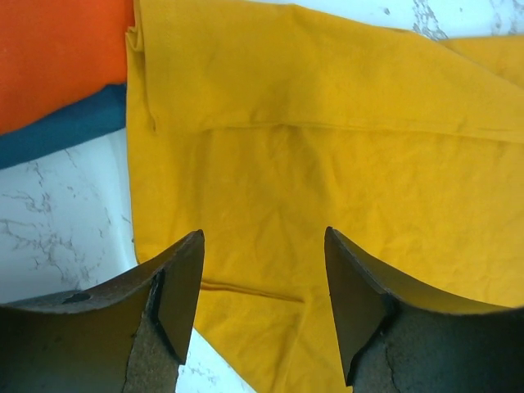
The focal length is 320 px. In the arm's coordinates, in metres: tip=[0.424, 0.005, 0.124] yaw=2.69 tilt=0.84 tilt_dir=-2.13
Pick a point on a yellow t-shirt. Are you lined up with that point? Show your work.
Yellow t-shirt: at (284, 122)
Where the gripper would land if lowered vertically: (248, 214)
Error right in the image: about 0.026 m
Error up in the image: about 0.072 m
Image right, in the arm's axes = (cos(yaw), sin(yaw)) = (cos(2.69), sin(2.69)) = (-0.900, 0.436)
Image up, in the arm's axes = (-sin(yaw), cos(yaw)) = (-0.436, -0.900)
Move = error right * image right + error up * image up = 0.026 * (-0.900, 0.436) + 0.072 * (-0.436, -0.900) = (-0.055, -0.053) m
Target = tip + move = (0.424, 0.005) + (-0.055, -0.053) = (0.369, -0.048) m
Distance to move = sqrt((-0.055)^2 + (-0.053)^2) = 0.076 m
Lined up (within 0.02 m)? 0.076 >= 0.02, so no
